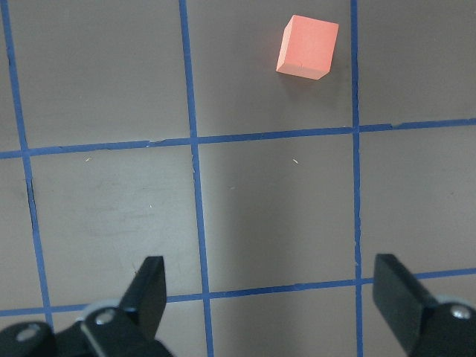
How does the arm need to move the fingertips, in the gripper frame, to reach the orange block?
62 millimetres to the right, 144 millimetres up, 315 millimetres forward
